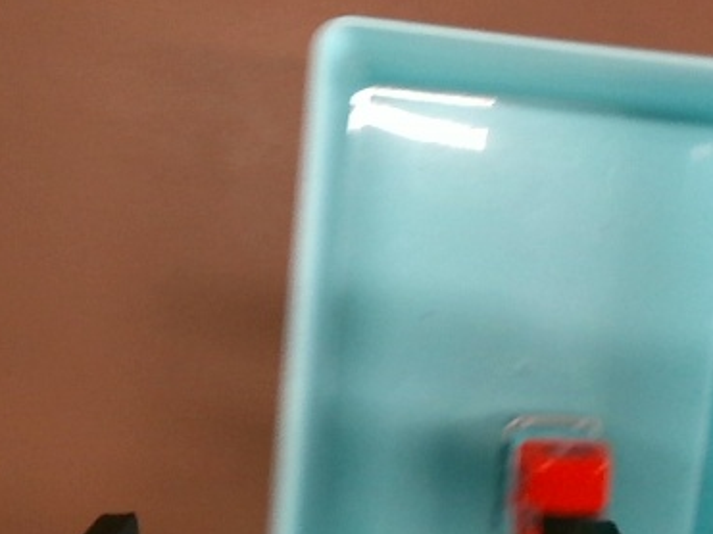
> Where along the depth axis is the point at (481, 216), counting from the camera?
Depth: 40.9 cm.
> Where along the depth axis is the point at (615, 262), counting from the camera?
Depth: 40.7 cm.
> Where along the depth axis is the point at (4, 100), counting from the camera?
Depth: 41.7 cm.
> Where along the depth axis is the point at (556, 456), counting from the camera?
Depth: 36.2 cm.
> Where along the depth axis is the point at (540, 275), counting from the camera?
Depth: 41.0 cm.
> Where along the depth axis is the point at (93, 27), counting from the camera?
Depth: 41.2 cm.
